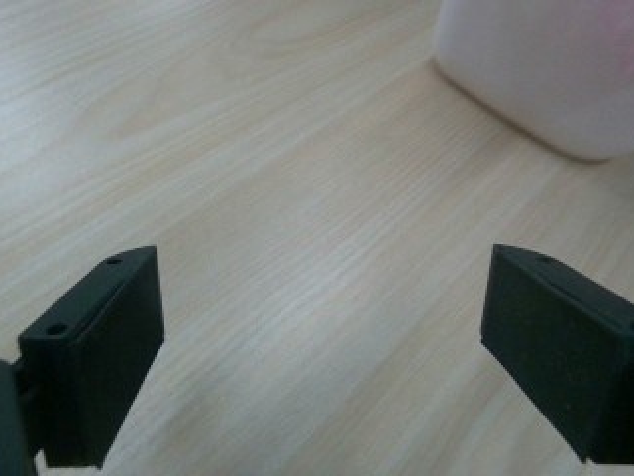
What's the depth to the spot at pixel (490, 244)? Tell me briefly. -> 0.164 metres, roughly.
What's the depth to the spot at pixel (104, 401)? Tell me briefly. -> 0.069 metres, roughly.
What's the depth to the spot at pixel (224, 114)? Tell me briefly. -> 0.186 metres, roughly.
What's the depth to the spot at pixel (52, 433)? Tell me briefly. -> 0.063 metres, roughly.
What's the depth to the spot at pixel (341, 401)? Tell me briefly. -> 0.127 metres, roughly.
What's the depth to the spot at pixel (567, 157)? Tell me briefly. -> 0.191 metres, roughly.
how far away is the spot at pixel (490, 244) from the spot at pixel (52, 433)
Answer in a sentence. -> My estimate is 0.148 metres.
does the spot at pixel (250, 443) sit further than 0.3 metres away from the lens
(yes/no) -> No.
